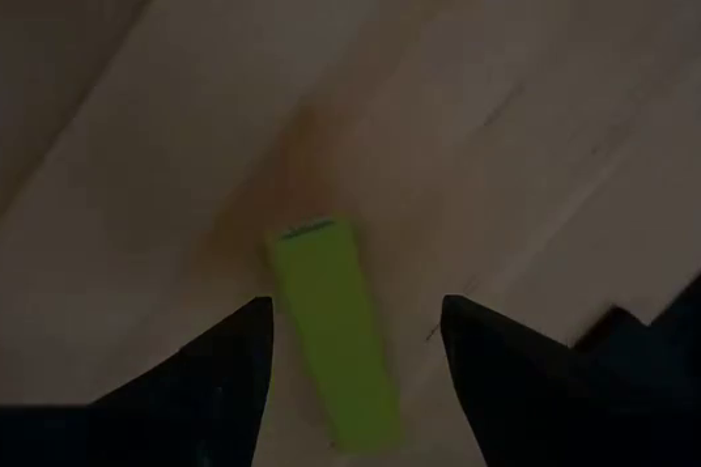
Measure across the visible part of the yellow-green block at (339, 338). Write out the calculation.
Real span ≈ 2.5 cm
Edges: (304, 348), (377, 328)
Span in the image = √((377 - 304)² + (348 - 328)²) = 76 px
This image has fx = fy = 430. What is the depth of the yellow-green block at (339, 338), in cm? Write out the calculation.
Depth = focal length · real span / span in the image = 430 · 2.5 / 76 = 14.1 cm
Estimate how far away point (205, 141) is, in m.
0.129
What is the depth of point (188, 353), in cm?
7.2
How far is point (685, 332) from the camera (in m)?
0.173
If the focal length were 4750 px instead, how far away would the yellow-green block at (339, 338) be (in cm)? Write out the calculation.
Depth = focal length · real span / span in the image = 4750 · 2.5 / 76 = 156.2 cm
